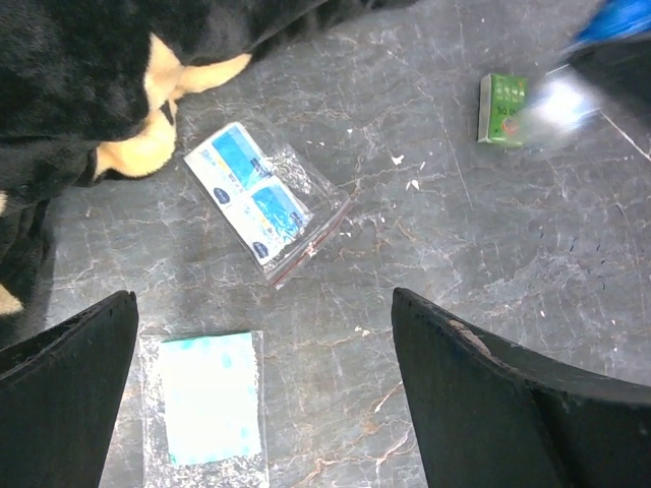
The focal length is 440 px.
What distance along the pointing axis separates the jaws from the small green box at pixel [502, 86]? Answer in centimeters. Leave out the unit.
25.0
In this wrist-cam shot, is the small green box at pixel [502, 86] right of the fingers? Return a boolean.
True
